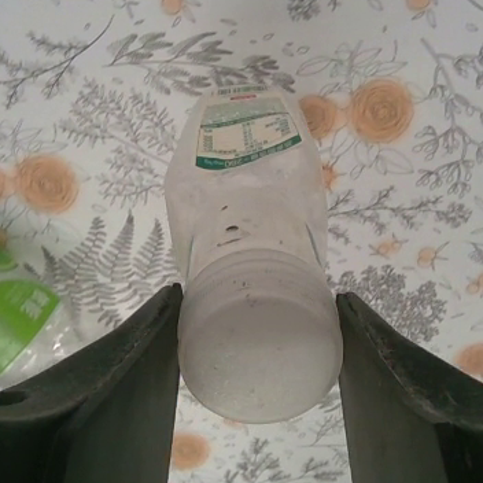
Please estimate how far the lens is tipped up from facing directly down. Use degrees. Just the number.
25
